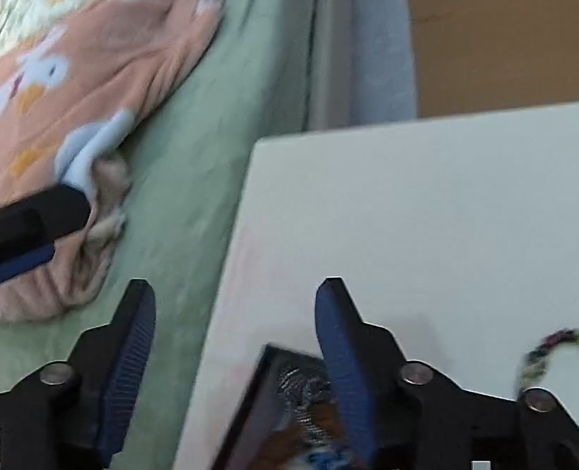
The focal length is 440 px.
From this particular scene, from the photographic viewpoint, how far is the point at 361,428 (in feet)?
0.253

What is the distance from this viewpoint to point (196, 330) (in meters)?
0.313

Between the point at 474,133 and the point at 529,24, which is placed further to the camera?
the point at 529,24

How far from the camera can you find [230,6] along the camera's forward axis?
21.29 inches

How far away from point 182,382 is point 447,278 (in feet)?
0.635

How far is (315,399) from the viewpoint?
22.4 centimetres

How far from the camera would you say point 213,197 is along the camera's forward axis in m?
0.372

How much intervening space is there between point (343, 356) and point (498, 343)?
0.582 feet

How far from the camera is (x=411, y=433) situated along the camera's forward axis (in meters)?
0.072

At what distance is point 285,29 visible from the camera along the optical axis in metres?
0.516

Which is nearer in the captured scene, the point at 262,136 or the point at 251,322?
the point at 251,322

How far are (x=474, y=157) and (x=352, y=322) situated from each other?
235mm

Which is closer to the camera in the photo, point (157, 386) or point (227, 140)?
point (157, 386)

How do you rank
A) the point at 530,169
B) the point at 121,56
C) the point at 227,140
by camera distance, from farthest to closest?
the point at 121,56, the point at 227,140, the point at 530,169

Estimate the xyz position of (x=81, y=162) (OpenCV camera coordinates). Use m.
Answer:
(-0.196, -0.066, 0.375)

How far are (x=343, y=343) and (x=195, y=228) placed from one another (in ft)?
0.929

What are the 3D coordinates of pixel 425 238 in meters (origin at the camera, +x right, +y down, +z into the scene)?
(0.089, 0.004, 0.278)

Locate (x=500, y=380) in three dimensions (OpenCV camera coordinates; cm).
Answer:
(12.1, 8.5, 21.8)

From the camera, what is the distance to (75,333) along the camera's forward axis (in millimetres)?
346

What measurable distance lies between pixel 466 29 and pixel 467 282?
943 millimetres

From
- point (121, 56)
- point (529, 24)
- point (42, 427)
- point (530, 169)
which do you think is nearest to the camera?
point (42, 427)

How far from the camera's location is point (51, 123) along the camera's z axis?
1.371 feet

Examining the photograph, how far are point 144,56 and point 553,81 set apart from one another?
828 millimetres
